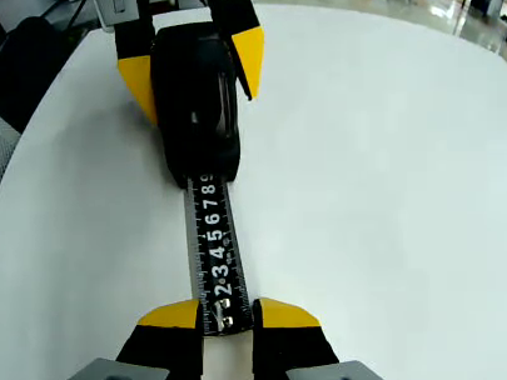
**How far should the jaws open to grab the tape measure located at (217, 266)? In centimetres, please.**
approx. 2.5 centimetres

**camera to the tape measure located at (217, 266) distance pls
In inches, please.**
approx. 5.1 inches

